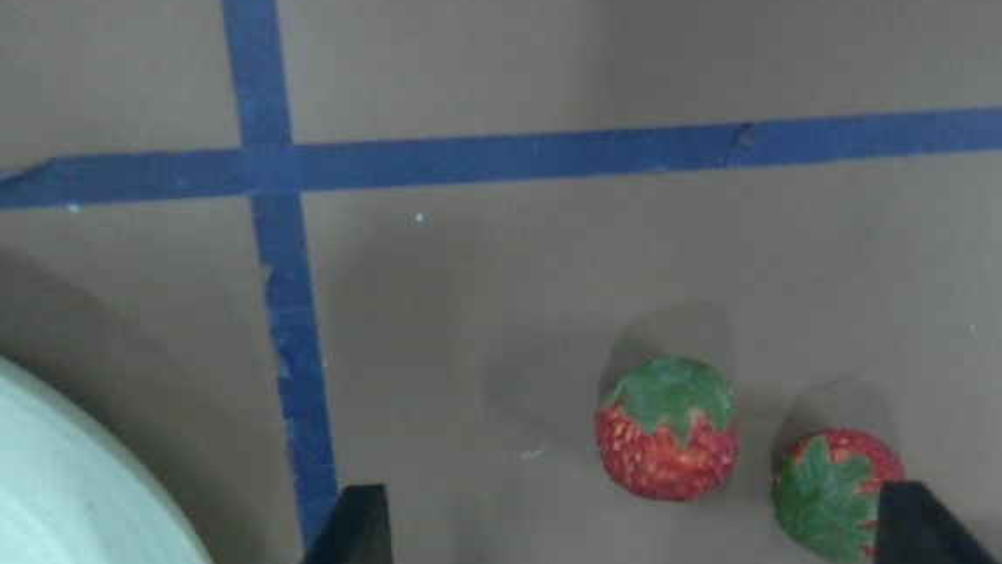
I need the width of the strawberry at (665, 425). About 3.0 cm
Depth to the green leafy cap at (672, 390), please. About 17.4 cm
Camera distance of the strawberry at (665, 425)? About 17.1 cm
